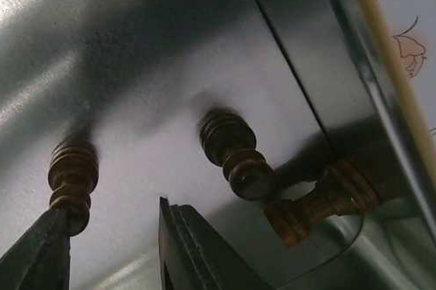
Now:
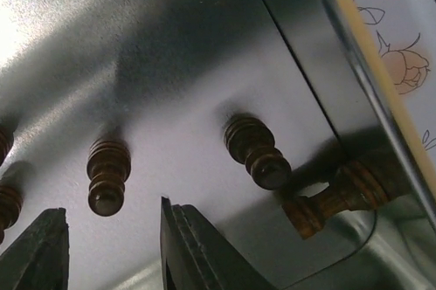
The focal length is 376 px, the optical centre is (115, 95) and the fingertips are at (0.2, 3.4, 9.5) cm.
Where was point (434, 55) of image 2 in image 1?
[432, 41]
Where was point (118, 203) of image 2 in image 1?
[83, 223]
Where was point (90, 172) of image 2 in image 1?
[51, 182]
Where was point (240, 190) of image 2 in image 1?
[217, 194]
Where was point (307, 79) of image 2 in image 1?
[294, 68]
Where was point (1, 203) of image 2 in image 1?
out of view
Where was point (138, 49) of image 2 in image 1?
[99, 36]
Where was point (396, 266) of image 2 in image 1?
[380, 268]
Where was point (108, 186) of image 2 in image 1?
[72, 202]
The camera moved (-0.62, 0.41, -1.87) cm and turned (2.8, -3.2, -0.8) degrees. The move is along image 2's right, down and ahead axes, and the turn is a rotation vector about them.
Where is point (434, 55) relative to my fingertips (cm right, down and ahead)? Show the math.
Match in image 1: (432, 41)
Lens distortion: small
Corrected for the turn = (432, 41) rotated by (-2.8, 3.2, 0.8) degrees = (468, 62)
Parallax in x = 468 - 434 = 34 px
Pixels from centre = 468 - 115 = 353 px
Depth = (focal length · move right - pixels from centre · move ahead) / parallax = (376 · (-0.62) - 353 · (-1.87)) / 34 = (-233.12 - (-660.11)) / 34 = 426.99 / 34 = 12.6 cm
Right of the camera ≈ 10.9 cm
Down from the camera ≈ -1.3 cm
From the fingertips = (right, down, depth) - fingertips = (10.9, -1.3, 12.6) - (0.2, 3.4, 9.5) = (10.7, -4.7, 3.1) cm
Would closing now pinch that exact spot? no
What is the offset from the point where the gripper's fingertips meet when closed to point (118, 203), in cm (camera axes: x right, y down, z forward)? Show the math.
Match in image 1: (83, 223)
Lens distortion: small
Corrected for the turn = (83, 223) rotated by (-2.8, 3.2, 0.8) degrees = (102, 243)
Parallax in y = 243 - 203 = 40 px
Pixels from centre = 243 - 95 = 148 px
Depth = (focal length · move down - pixels from centre · move ahead) / parallax = (376 · 0.41 - 148 · (-1.87)) / 40 = (154.16 - (-276.76)) / 40 = 430.92 / 40 = 10.8 cm
Right of the camera = (x - centre x) · depth / focal length = (118 - 115) · 10.8 / 376 = 0.1 cm
Down from the camera = (y - centre y) · depth / focal length = (203 - 95) · 10.8 / 376 = 3.1 cm
From the fingertips = (right, down, depth) - fingertips = (0.1, 3.1, 10.8) - (0.2, 3.4, 9.5) = (-0.1, -0.3, 1.3) cm
Would closing now pinch that exact spot? maybe
